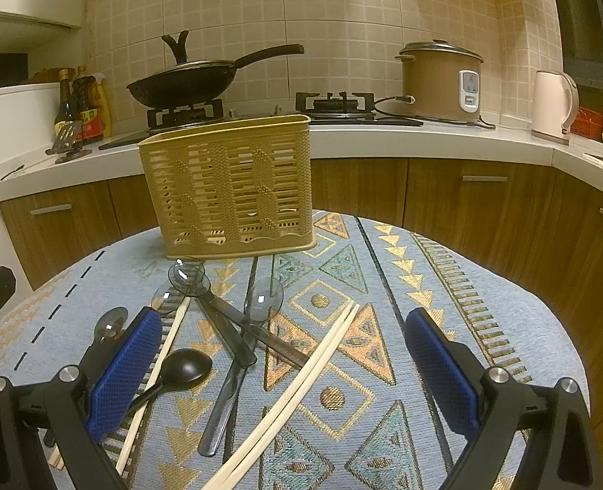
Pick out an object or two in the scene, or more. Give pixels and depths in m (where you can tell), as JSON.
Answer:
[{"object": "yellow caddy", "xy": [228, 185], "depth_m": 0.294}, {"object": "kettle", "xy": [551, 108]}, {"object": "wok", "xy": [185, 86], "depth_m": 0.601}, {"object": "rice cooker", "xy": [440, 83], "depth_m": 0.677}, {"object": "black spoon", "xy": [183, 371], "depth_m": 0.189}, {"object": "patterned cloth", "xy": [455, 303], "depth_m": 0.245}]

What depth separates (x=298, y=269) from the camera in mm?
310

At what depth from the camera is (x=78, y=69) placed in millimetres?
665

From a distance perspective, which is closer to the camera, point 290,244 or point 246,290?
point 246,290

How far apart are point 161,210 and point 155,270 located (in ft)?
0.234

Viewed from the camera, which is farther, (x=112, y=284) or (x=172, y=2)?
(x=172, y=2)

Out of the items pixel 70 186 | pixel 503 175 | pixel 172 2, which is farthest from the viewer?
pixel 172 2

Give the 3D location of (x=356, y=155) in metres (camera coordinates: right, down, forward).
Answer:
(0.098, -0.157, 0.505)

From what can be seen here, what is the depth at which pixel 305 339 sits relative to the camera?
22.8 centimetres

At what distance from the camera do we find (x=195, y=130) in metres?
0.324

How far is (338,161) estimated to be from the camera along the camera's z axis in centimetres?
51.5

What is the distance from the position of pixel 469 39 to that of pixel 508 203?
0.835m

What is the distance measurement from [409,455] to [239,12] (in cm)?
118.4

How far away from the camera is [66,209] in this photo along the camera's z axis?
49.5 centimetres

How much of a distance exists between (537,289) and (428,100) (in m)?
0.721

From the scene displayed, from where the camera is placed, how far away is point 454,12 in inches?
32.44

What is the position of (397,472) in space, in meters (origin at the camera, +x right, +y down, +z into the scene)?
(0.057, 0.131, 0.128)

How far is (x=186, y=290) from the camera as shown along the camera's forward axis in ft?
0.933
